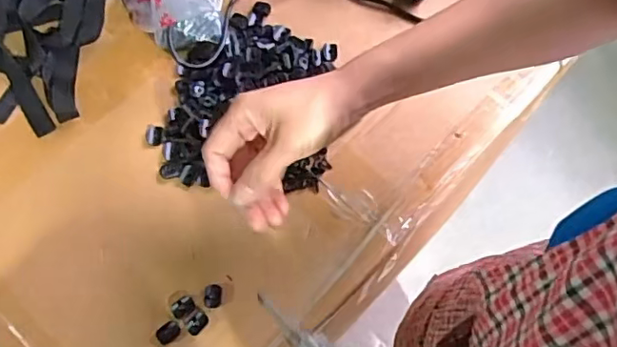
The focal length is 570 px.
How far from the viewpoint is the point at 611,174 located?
144.7 centimetres

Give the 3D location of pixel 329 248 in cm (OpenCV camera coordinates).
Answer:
(1.9, 6.5, 49.5)

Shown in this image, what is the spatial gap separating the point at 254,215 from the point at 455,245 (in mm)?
1052

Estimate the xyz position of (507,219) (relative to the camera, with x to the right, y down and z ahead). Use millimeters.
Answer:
(490, 114, 1403)

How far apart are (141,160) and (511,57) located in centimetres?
33.3

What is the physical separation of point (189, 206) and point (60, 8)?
254 mm

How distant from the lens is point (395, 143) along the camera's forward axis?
21.05 inches

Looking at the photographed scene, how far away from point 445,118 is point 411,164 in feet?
0.185

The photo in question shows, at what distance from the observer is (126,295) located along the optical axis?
0.489 metres

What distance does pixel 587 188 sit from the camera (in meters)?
1.423

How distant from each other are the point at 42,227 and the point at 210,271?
156 mm

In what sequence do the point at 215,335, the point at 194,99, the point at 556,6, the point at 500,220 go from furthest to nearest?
the point at 500,220, the point at 194,99, the point at 215,335, the point at 556,6

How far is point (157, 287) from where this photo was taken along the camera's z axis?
1.616 ft

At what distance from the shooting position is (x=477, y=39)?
403 millimetres

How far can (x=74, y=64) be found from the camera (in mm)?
558

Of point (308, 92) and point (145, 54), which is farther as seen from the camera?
point (145, 54)

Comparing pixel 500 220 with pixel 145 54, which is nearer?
pixel 145 54

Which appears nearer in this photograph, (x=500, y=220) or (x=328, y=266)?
(x=328, y=266)

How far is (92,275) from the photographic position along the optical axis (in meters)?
0.495

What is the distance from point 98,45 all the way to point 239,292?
28.8 cm

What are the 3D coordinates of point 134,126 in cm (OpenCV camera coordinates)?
(-16.8, -4.5, 54.5)

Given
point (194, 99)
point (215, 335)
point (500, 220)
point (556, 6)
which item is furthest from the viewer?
point (500, 220)

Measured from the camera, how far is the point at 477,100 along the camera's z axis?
548 millimetres
